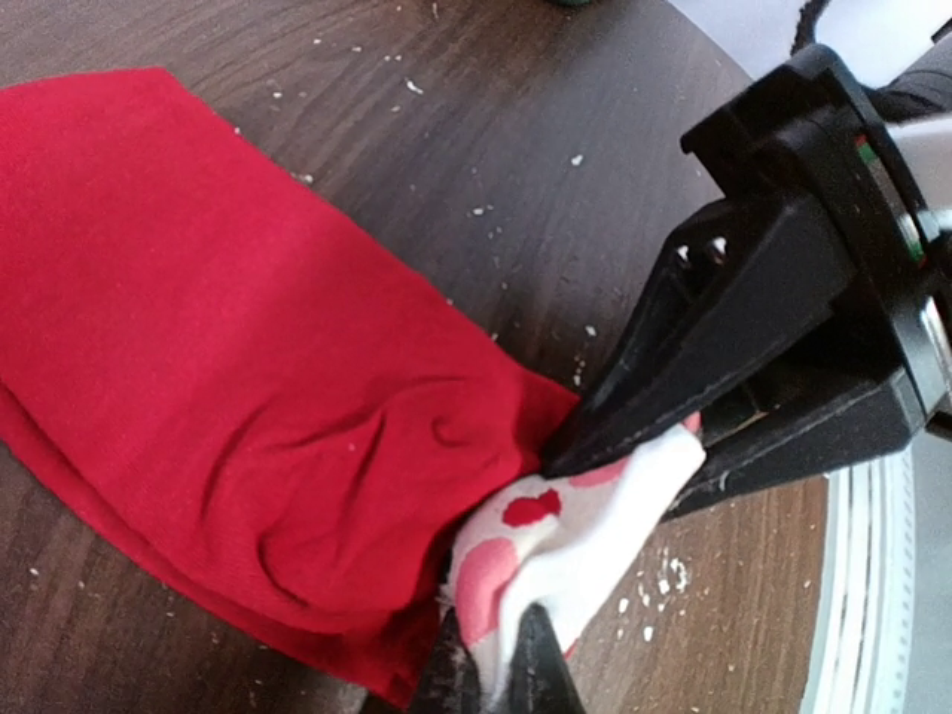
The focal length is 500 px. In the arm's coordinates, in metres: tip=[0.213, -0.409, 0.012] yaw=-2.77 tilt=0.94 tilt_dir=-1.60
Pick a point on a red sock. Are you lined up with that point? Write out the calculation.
Red sock: at (246, 394)
Where the gripper would land if it went straight down: (471, 622)
Error right in the image ≈ -0.053 m
Error up in the image ≈ 0.042 m
Image right, in the arm's axes = (cos(yaw), sin(yaw)) = (cos(-2.77), sin(-2.77)) = (-0.932, -0.363)
Image up, in the arm's axes = (-sin(yaw), cos(yaw)) = (0.363, -0.932)
Move = error right × image right + error up × image up = -0.053 × (-0.932, -0.363) + 0.042 × (0.363, -0.932) = (0.065, -0.020) m
New position = tip + move = (0.213, -0.409) + (0.065, -0.020) = (0.278, -0.429) m
Length of the move = √(0.065² + (-0.020)²) = 0.068 m
Lined up (within 0.02 m)? 0.068 ≥ 0.02, so no
